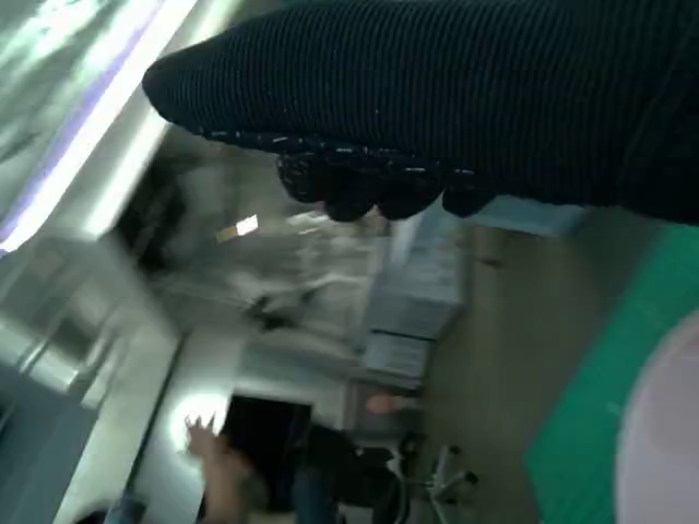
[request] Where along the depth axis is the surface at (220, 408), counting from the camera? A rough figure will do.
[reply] 4.6 m
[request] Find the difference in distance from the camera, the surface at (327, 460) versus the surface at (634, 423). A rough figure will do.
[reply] 2.4 m
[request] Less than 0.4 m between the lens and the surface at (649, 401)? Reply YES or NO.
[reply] YES
